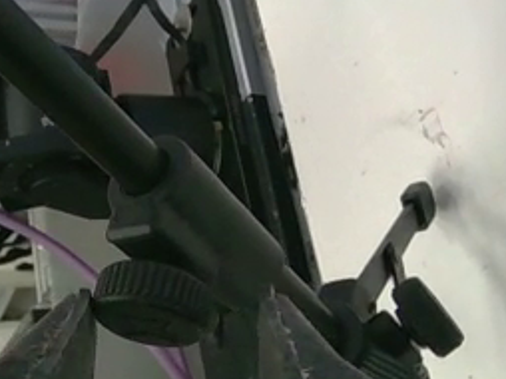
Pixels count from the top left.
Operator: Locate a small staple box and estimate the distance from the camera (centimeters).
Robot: no small staple box in this image
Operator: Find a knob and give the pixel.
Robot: (148,302)
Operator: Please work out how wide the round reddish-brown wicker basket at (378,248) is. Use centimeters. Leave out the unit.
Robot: not in the image
